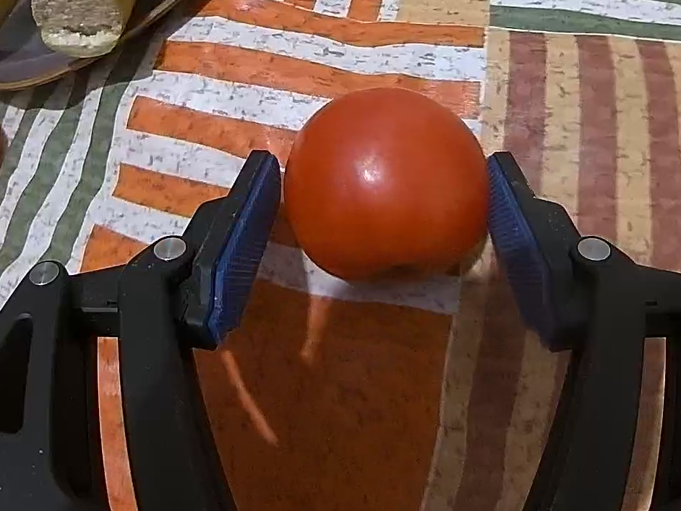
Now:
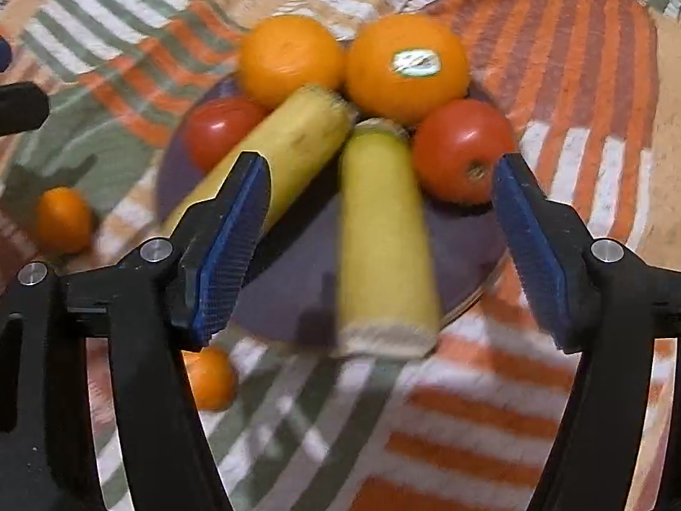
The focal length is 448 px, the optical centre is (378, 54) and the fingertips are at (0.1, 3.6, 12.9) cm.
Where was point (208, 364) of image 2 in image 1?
out of view
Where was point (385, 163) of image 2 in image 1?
out of view
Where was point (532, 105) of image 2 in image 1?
out of view
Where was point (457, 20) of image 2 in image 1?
out of view
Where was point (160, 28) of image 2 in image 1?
out of view
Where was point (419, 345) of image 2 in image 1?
[102, 21]
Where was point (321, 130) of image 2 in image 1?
out of view
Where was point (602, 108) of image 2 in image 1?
out of view
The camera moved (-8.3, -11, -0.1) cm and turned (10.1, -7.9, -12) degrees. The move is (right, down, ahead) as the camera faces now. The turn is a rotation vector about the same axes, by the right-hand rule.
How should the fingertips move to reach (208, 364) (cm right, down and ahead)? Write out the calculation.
In image 1: out of view, so can't triangulate
Depth ~ 14.0 cm
Right of the camera ~ -6.9 cm
Down from the camera ~ 12.6 cm
Offset = (right, down, depth) - fingertips = (-6.9, 12.6, 14.0) - (0.1, 3.6, 12.9) = (-7.0, 9.0, 1.1) cm
Is that point where the fingertips would close? no
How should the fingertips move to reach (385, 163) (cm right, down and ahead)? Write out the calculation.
In image 1: out of view, so can't triangulate
Depth ~ 19.8 cm
Right of the camera = (x - centre x) * depth / focal length = (385 - 378) * 19.8 / 448 = 0.3 cm
Down from the camera = (y - centre y) * depth / focal length = (163 - 54) * 19.8 / 448 = 4.8 cm
Offset = (right, down, depth) - fingertips = (0.3, 4.8, 19.8) - (0.1, 3.6, 12.9) = (0.2, 1.2, 6.9) cm
Is that point where the fingertips would close? no
